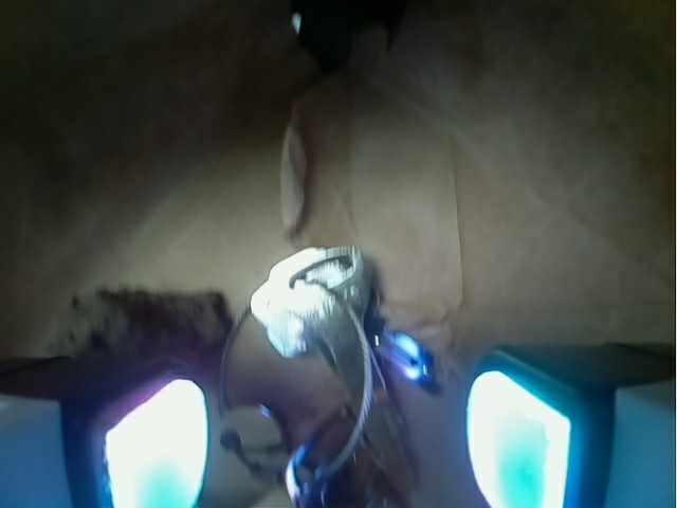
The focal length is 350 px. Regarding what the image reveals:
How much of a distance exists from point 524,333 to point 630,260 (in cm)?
3.3

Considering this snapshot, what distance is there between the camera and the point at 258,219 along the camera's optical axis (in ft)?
0.345

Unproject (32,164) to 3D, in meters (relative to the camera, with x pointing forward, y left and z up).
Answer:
(0.090, 0.080, 0.026)

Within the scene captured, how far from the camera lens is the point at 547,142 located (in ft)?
0.283

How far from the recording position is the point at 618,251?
8.3cm

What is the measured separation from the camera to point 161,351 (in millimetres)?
77

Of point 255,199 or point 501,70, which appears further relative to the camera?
point 255,199

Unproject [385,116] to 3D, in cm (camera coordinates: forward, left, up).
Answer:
(10.1, -1.9, 4.2)

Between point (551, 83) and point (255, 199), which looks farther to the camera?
point (255, 199)

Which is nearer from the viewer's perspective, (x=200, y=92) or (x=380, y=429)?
(x=380, y=429)

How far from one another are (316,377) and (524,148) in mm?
81

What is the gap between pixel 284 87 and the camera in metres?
0.110

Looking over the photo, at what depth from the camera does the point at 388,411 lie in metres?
0.084

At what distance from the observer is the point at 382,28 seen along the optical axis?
8.8 cm

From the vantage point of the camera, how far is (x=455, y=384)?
85 mm

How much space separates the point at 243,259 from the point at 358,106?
0.187 ft

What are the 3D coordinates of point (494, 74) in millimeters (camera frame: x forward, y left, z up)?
(85, -44, 47)

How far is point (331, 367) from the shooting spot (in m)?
0.085

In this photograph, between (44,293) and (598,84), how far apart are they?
162 millimetres

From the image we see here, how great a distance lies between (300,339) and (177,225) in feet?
0.179

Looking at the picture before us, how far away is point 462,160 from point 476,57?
0.085 ft
